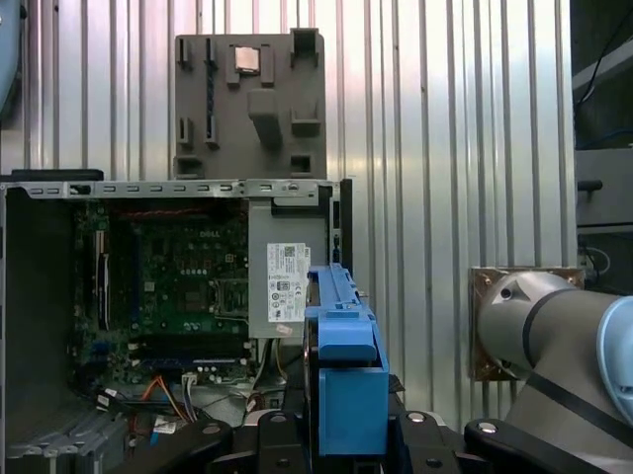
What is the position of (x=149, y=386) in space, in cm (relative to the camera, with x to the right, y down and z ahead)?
(-20.4, 18.0, 48.4)

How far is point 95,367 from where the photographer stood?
1.669 ft

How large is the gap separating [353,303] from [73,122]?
1.859 ft

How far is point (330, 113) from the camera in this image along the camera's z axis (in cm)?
55.5

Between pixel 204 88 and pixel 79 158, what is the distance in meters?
0.200

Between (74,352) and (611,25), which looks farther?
(611,25)

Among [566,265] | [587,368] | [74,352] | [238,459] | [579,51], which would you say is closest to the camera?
[238,459]

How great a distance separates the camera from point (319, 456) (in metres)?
0.116

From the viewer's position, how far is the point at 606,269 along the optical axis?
138.6 cm

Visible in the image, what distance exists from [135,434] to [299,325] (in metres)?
0.259

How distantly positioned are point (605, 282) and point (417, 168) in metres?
1.267

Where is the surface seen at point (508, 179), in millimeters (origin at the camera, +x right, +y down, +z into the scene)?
(280, -90, 562)

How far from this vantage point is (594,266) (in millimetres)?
1385

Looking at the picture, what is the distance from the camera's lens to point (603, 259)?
1.388 m

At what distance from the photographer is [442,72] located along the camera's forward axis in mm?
561

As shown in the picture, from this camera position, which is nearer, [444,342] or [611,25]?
[444,342]

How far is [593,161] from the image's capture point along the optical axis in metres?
1.028

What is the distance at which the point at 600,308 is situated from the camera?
0.375 meters

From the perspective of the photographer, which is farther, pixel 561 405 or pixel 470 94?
pixel 470 94

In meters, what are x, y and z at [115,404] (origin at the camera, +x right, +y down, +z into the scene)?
(-0.233, 0.191, 0.456)

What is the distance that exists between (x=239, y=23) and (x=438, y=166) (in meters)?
0.348

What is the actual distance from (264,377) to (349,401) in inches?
17.38

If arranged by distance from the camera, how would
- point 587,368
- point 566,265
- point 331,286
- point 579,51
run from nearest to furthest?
point 331,286 → point 587,368 → point 566,265 → point 579,51
